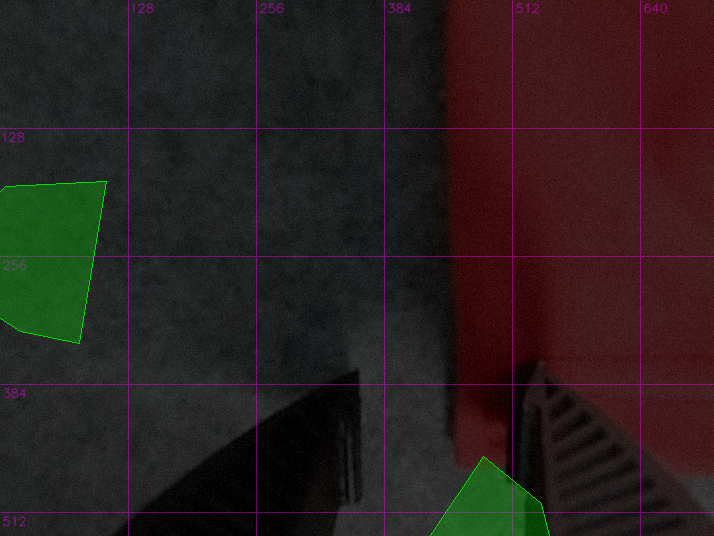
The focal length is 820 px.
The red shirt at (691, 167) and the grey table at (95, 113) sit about 3.3 inches from each other.
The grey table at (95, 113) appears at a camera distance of 4.5 inches.
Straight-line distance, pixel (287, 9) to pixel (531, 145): 1.5 inches.
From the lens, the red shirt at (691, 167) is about 4.5 inches away.
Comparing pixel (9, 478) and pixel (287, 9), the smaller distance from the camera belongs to pixel (287, 9).
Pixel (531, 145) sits 4.5 inches from the camera.
